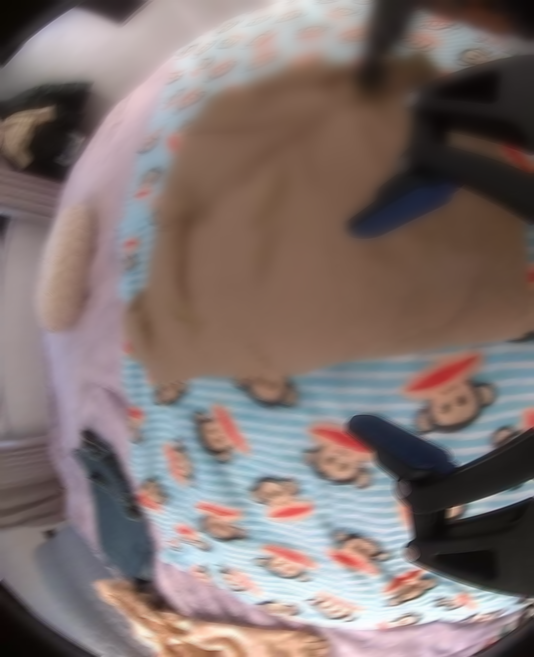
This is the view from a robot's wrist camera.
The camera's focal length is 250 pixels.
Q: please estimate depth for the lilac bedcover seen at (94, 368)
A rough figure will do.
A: 0.47m
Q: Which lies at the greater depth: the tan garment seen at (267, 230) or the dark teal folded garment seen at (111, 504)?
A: the dark teal folded garment
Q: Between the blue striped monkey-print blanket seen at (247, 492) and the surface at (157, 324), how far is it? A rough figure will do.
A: 0.24m
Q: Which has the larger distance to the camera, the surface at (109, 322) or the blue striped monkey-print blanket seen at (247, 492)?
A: the surface at (109, 322)
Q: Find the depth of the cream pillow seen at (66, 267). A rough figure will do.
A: 0.43m
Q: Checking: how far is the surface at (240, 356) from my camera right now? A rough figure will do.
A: 0.19m
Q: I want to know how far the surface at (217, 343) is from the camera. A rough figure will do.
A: 0.19m
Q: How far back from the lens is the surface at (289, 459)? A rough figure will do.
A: 0.25m
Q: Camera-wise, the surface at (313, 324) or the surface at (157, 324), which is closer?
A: the surface at (313, 324)
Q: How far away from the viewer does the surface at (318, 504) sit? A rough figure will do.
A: 0.23m
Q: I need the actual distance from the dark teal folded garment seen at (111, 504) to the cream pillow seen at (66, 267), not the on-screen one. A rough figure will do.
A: 0.62m
